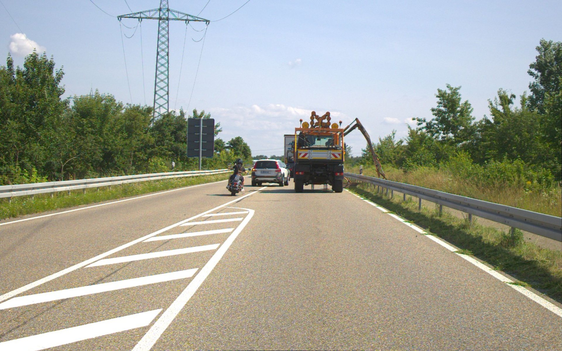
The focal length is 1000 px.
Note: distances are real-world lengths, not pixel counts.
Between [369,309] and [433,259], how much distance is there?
519 cm

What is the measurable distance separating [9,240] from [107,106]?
2017 inches

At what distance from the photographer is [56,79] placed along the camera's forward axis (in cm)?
5470

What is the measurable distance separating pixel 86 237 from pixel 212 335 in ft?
34.4

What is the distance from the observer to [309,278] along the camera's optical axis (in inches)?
498

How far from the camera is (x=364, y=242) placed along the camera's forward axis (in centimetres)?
1805

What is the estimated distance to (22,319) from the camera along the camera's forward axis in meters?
9.39

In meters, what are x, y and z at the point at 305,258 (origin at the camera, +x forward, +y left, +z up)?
(15.10, -0.40, -1.30)

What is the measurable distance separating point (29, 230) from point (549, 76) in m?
51.7

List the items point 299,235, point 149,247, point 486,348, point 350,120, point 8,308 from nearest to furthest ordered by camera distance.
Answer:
1. point 486,348
2. point 8,308
3. point 149,247
4. point 299,235
5. point 350,120

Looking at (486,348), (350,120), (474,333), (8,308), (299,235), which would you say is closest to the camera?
(486,348)

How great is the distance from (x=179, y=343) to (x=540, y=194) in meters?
24.5

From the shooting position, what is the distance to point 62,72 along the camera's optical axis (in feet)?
183

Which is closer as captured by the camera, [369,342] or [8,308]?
[369,342]

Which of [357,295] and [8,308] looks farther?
[357,295]

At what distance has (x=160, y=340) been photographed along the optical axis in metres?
8.42

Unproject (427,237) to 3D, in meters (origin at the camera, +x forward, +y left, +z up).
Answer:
(19.38, -2.87, -1.25)

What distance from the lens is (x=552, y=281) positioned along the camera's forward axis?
39.7 ft

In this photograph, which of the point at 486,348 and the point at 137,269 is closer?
the point at 486,348

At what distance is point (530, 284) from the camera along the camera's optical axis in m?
12.1

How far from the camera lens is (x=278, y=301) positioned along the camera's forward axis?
1074cm

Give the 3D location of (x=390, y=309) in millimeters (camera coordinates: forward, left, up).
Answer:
(10134, -1124, -1385)

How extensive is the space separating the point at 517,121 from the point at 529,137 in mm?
2167
